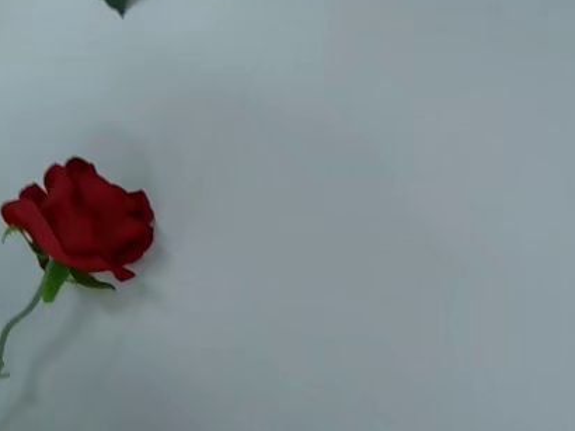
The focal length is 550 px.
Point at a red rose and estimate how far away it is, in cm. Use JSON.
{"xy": [80, 218], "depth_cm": 32.6}
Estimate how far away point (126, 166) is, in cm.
40.3
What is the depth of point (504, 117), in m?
0.294
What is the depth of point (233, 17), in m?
0.404
